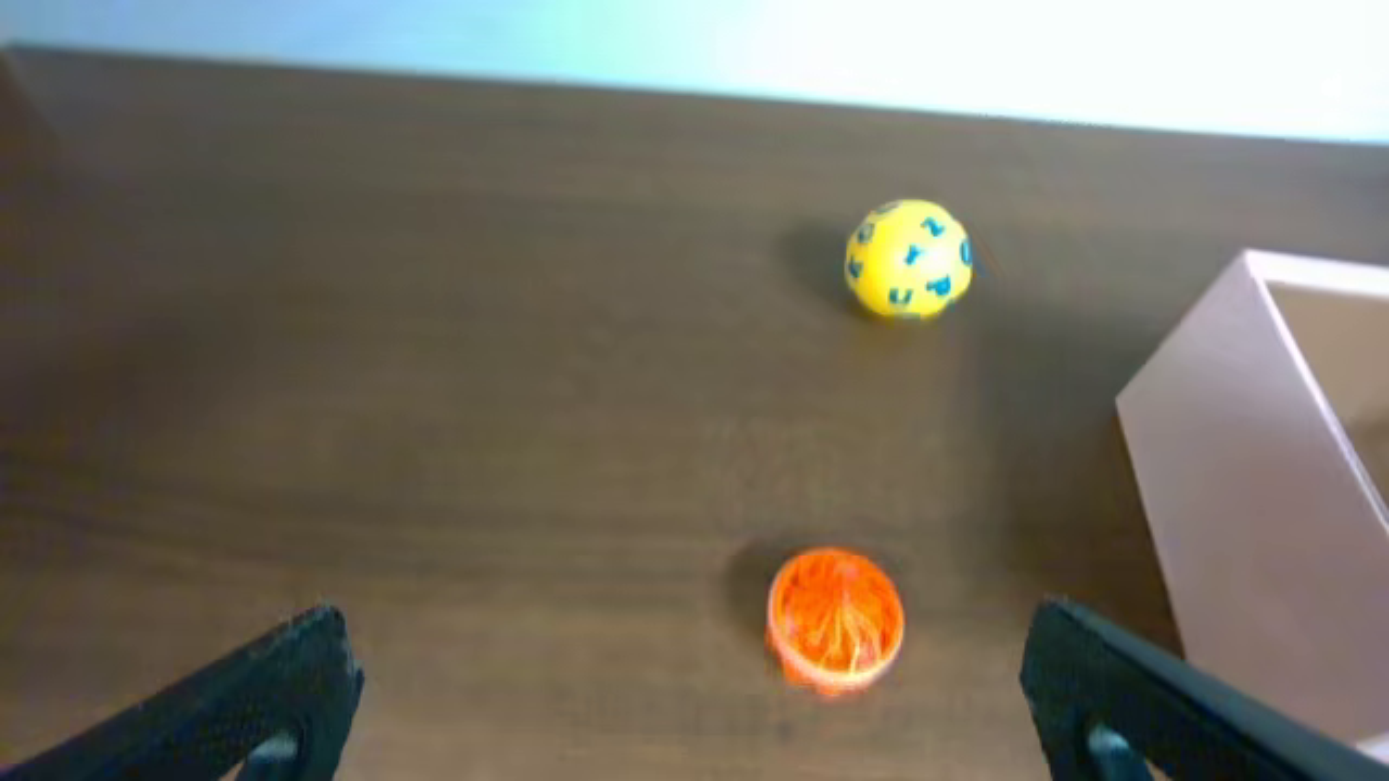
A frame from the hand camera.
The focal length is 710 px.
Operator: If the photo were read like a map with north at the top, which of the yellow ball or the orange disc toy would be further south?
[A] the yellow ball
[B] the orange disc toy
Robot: B
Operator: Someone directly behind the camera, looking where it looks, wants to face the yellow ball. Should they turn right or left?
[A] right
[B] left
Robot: A
